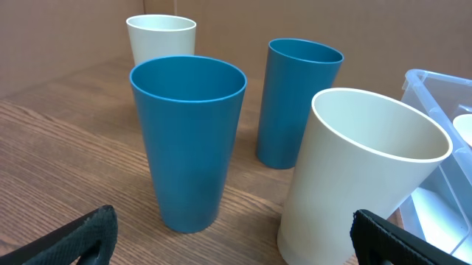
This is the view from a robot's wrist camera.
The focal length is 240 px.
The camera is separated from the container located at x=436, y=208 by 32.2cm.
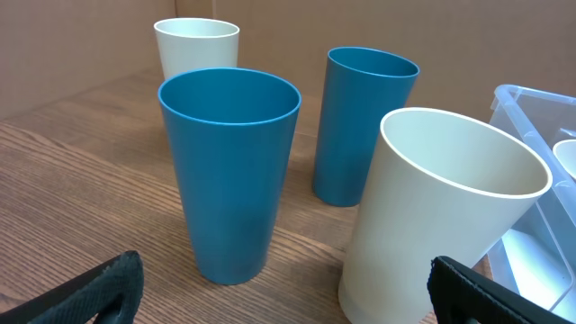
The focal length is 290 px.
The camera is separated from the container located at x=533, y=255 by 32.1cm.
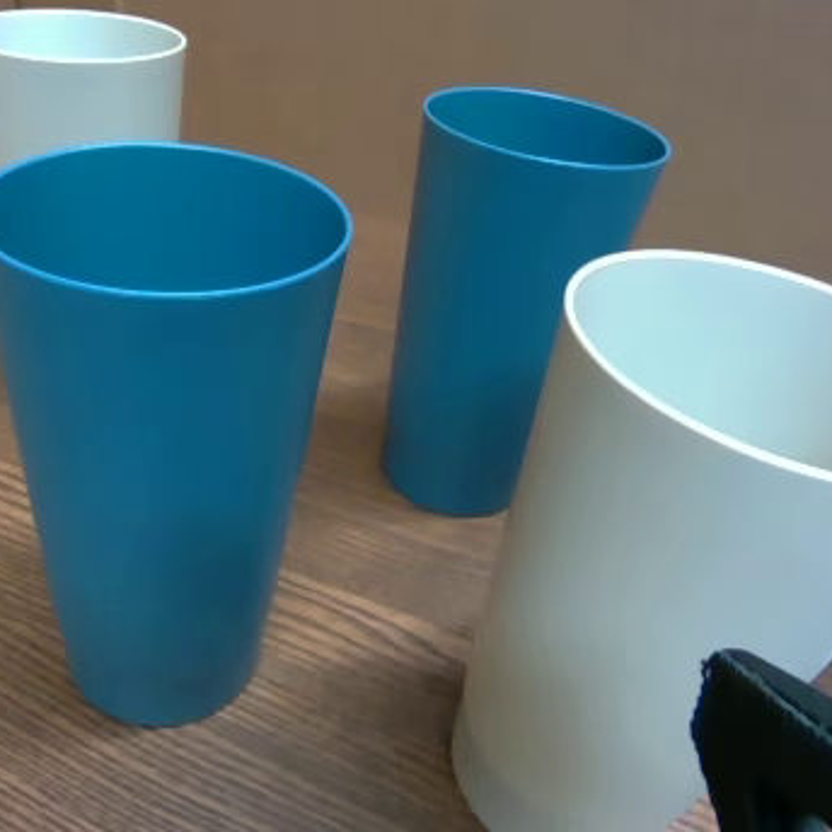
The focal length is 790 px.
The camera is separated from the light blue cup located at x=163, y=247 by 23.6cm.
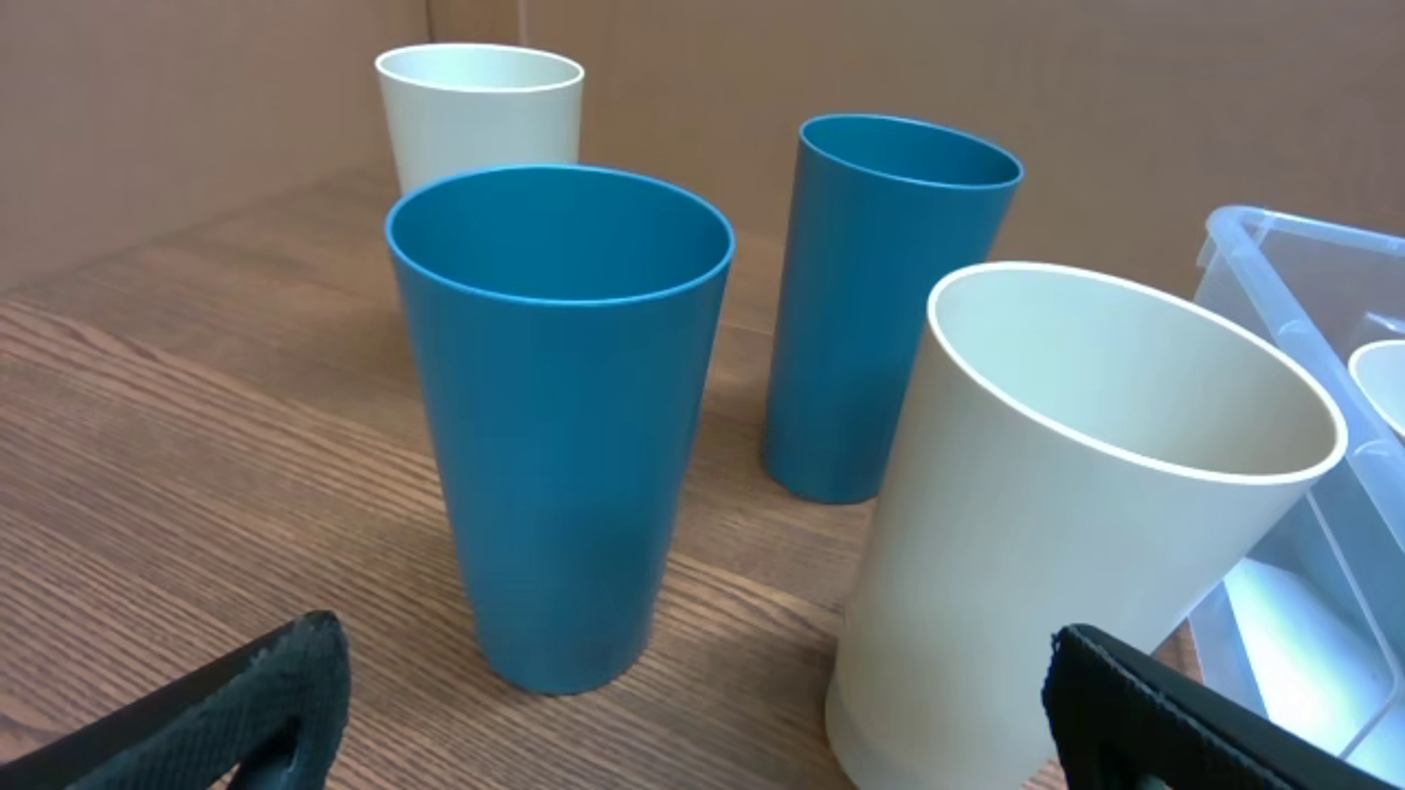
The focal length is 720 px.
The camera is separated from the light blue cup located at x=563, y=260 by 23.8cm.
